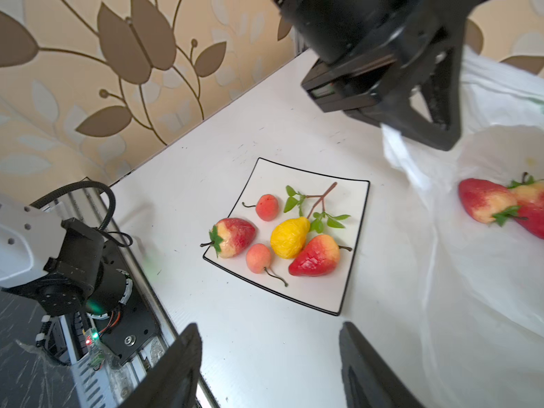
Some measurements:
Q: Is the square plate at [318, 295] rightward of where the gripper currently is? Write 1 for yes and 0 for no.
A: 1
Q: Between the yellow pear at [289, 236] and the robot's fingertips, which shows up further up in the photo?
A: the yellow pear at [289, 236]
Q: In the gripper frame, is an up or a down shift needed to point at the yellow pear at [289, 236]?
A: down
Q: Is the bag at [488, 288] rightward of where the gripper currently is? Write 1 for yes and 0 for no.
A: 1
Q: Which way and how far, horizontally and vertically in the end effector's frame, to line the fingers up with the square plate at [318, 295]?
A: 7.3 centimeters to the right and 16.6 centimeters down
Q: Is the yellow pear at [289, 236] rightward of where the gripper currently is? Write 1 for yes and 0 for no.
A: 1
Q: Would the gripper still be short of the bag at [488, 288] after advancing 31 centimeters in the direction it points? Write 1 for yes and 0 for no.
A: 0
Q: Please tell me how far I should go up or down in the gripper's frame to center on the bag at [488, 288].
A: 14.1 centimeters down
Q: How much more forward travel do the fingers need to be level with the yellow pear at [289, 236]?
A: 21.1 centimeters
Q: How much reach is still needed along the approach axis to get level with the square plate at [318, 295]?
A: 17.4 centimeters
